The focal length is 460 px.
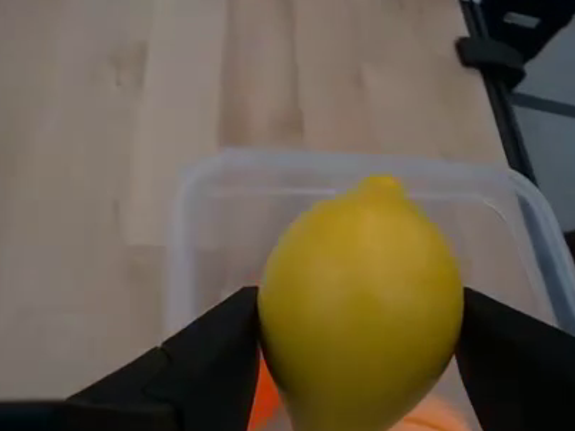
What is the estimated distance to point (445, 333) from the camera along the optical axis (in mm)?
88

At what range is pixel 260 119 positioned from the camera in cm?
28.8

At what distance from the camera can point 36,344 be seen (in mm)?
196

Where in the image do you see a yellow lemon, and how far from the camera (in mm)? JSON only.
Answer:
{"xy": [361, 321], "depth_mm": 84}

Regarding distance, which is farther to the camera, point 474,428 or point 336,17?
point 336,17

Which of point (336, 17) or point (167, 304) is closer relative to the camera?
point (167, 304)

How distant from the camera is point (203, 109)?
27.9 centimetres

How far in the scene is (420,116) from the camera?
330 millimetres

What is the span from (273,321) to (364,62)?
291 millimetres

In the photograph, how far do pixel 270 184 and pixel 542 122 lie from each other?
174.8 cm

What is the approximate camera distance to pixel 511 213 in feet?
1.02

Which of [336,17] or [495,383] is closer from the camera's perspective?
[495,383]

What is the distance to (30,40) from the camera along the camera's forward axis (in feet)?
0.88

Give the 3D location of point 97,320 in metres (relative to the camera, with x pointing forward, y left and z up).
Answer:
(0.207, 0.083, -0.046)

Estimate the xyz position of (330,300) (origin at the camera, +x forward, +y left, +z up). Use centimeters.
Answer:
(8.5, -0.8, -1.6)

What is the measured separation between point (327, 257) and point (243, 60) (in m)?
0.25

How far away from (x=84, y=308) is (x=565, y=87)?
2112 millimetres

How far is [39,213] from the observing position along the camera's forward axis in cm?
22.3
